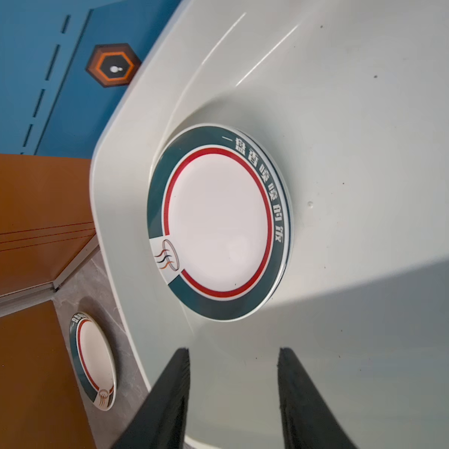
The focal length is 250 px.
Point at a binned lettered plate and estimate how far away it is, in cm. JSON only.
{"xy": [217, 204], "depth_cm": 28.2}
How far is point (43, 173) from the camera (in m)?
0.313
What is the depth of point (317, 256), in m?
0.241
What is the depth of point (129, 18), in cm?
19.6
